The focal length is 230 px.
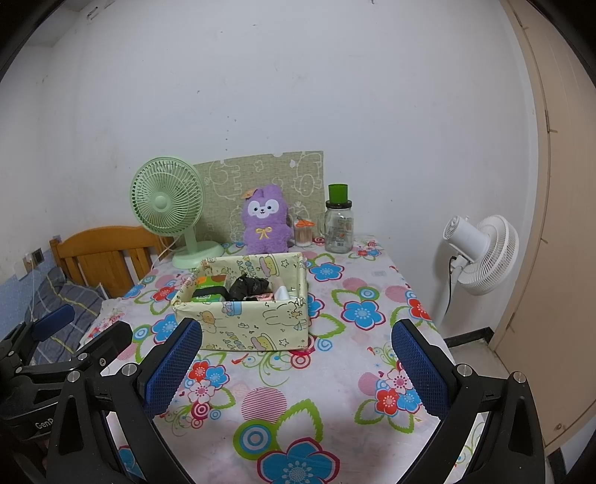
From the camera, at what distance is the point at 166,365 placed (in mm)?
69

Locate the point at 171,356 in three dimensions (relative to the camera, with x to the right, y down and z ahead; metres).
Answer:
(-0.049, 0.040, 0.074)

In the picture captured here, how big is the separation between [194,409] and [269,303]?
18.4 cm

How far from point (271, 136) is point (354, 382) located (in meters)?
0.675

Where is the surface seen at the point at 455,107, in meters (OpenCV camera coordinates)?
(0.576, -0.536, 0.551)

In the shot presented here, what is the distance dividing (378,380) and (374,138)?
672mm

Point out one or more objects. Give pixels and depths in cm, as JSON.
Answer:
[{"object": "pale yellow cartoon-print box", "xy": [245, 319], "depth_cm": 30.0}, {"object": "cotton-swab holder", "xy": [303, 232], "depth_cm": 68.1}, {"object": "green desk fan", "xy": [167, 205], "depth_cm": 50.0}, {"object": "crumpled black bag", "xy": [248, 287], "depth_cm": 38.6}, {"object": "green lid", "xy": [338, 194], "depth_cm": 58.1}, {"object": "white floor fan", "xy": [481, 257], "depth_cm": 56.9}]

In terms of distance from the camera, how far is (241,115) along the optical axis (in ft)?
2.004

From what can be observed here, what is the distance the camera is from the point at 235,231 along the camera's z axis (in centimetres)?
77.5

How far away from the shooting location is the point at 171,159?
18.46 inches

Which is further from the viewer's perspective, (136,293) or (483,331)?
(483,331)

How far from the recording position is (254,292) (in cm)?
39.4

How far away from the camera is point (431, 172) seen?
66.6 centimetres

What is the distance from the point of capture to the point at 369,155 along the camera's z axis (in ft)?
2.160

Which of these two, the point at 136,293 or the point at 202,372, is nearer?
the point at 202,372

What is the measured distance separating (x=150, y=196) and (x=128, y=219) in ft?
1.341

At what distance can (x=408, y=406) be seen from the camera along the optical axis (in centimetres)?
21.8

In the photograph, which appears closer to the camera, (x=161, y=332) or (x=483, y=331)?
(x=161, y=332)
